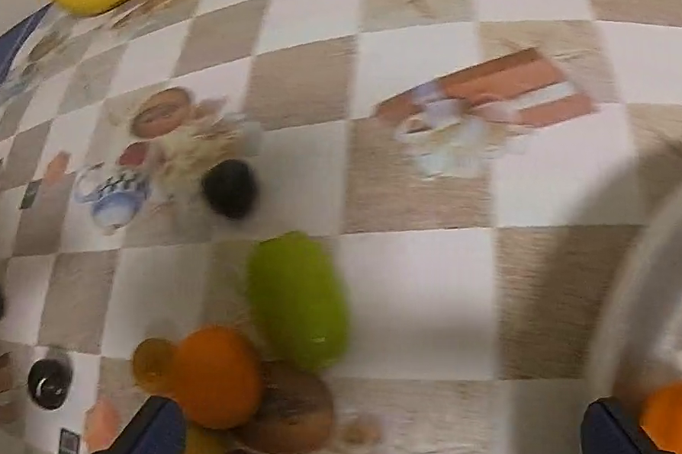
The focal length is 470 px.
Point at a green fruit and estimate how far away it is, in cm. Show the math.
Location: (295, 291)
Edge pixels: (276, 237), (320, 369)
Apparent size = √((320 - 276)² + (369 - 237)²) = 139 px
True size ≈ 5.2 cm
Distance from the camera = focal length × true size / apparent size = 470 × 5.2 / 139 = 17.6 cm
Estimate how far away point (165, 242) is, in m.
0.228
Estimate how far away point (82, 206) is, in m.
0.258
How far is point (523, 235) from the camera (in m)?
0.182
